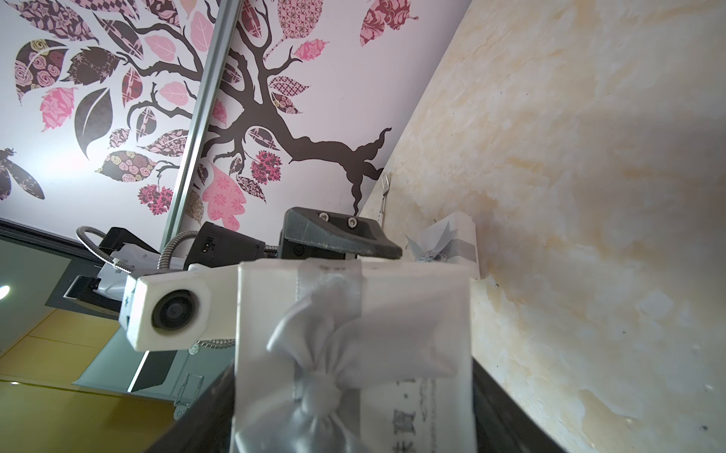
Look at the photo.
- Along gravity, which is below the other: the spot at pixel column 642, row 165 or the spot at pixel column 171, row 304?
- The spot at pixel column 642, row 165.
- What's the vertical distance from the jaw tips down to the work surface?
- 190mm.
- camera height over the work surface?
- 240mm.
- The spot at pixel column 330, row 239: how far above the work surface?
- 202mm.
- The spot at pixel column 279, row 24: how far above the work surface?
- 343mm.
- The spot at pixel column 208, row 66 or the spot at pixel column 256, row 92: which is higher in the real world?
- The spot at pixel column 208, row 66.
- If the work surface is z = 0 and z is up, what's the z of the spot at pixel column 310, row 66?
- 253mm.
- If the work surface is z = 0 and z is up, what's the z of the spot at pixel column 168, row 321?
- 262mm.
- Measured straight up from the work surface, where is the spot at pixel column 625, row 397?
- 0mm.
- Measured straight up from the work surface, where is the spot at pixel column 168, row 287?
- 268mm.
